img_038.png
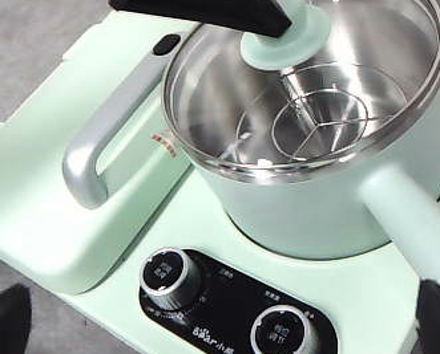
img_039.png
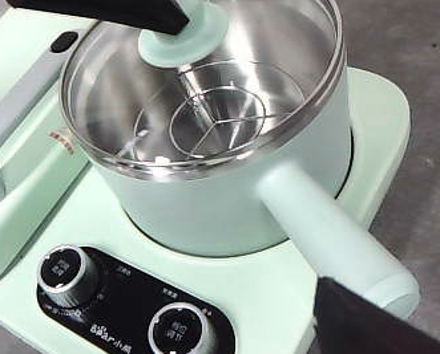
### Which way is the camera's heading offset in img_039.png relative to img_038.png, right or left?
Right.

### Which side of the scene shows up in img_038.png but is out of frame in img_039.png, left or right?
Left.

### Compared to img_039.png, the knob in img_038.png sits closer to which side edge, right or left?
Right.

